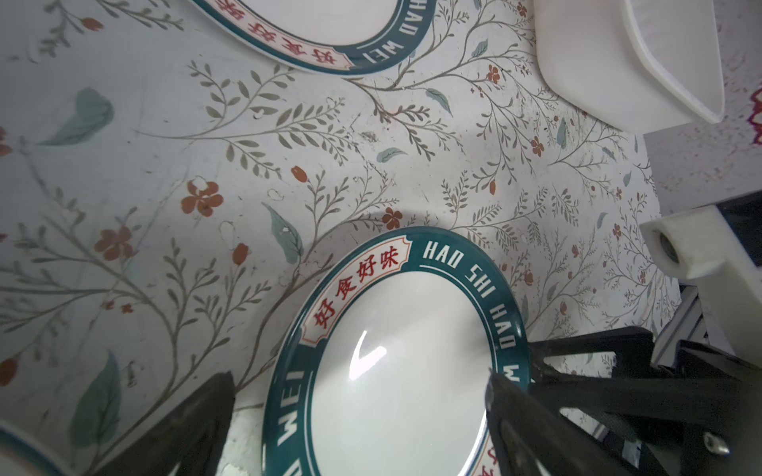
Which horizontal direction in the frame should the gripper slide to get away from the white plastic bin seen at (628, 56)? left
Toward the white plastic bin seen at (628, 56): must the teal-rimmed plate seen at (406, 326) shift left or right in the frame? right
Which vertical direction in the frame gets the teal-rimmed plate seen at (406, 326) over to the white plastic bin seen at (628, 56)? up
Moving the gripper 10 centimeters ahead, are its fingertips carried past the teal-rimmed plate seen at (406, 326)? (Y/N) Y
Would the fingertips end up beyond the white plastic bin seen at (628, 56) if the gripper moved forward exactly 30 centimeters? (Y/N) Y
